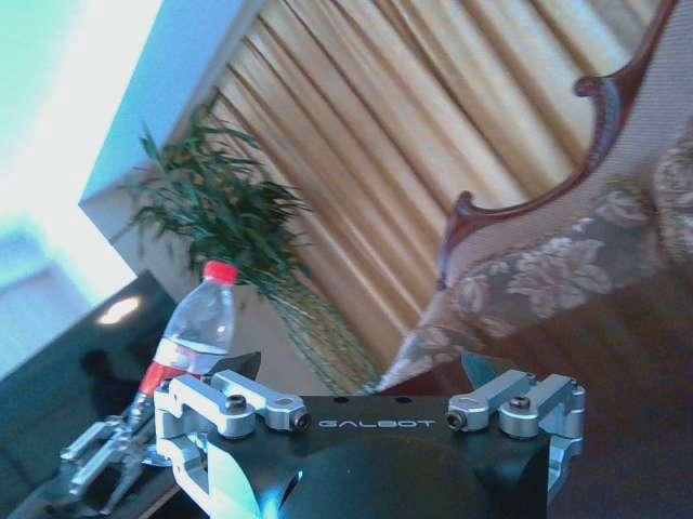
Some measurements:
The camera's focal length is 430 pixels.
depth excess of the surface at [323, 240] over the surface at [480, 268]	1.24m
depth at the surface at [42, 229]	2.90m
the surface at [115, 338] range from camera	2.26m
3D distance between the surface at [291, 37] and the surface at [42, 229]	2.14m
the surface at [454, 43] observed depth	1.99m
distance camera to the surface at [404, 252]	2.57m
